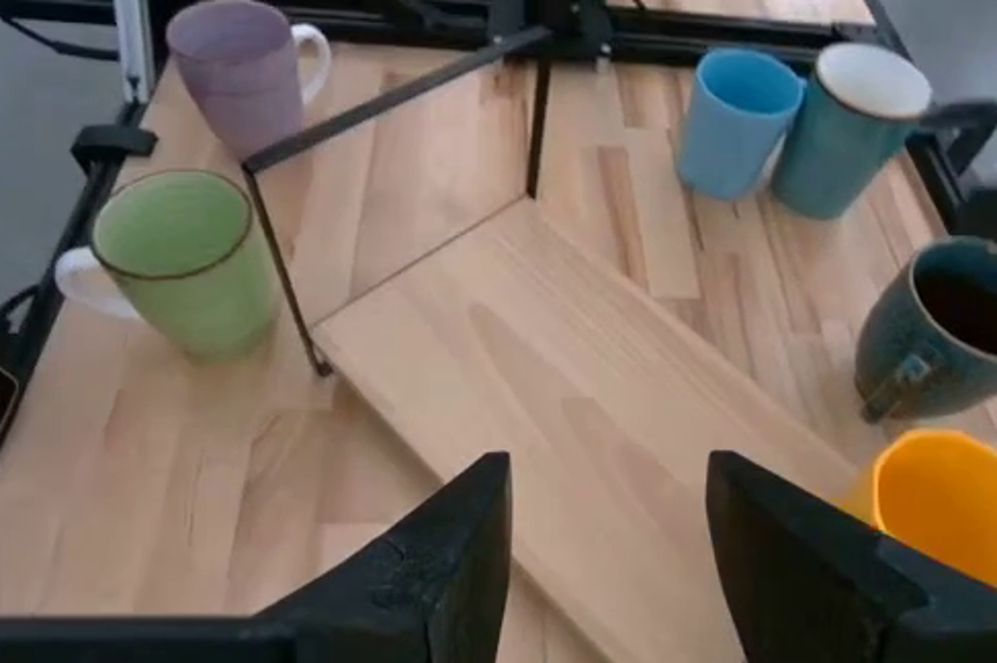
To correct an aim that landed on the handle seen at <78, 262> when the orange mug seen at <942, 492> was the target, which way in the image should it move, left or right? Format: JSON
=> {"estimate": "right"}
Which direction should the orange mug seen at <942, 492> be nudged, left or right, to bring it sideways toward the handle in the picture? Format: JSON
=> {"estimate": "left"}
Trimming the image from the bottom edge upward, which of the orange mug seen at <942, 492> or the blue-patterned mug seen at <961, 277> stays visible longer? Format: JSON
=> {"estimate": "the blue-patterned mug"}
